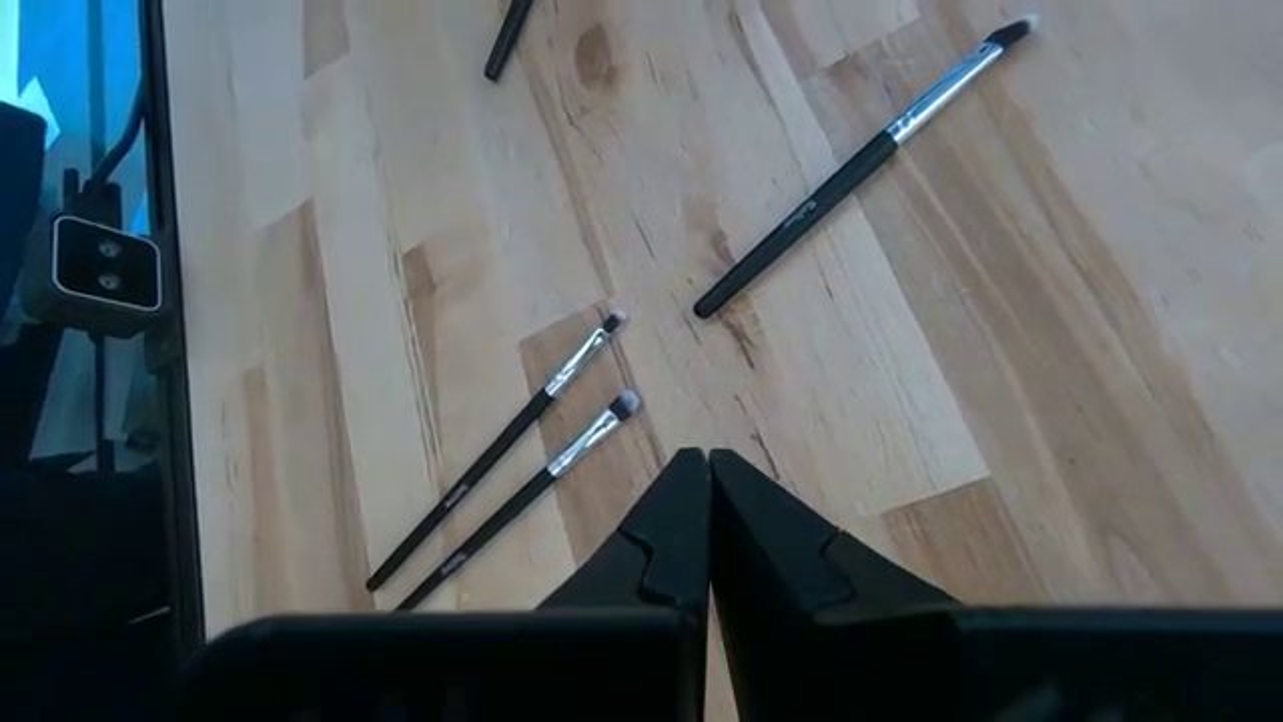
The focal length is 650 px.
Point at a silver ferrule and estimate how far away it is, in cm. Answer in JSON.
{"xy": [969, 69], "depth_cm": 20.2}
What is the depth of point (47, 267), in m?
0.285
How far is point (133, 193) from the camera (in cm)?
34.8
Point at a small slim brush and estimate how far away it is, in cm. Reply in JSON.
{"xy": [542, 402], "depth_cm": 23.5}
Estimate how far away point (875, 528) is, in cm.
18.6
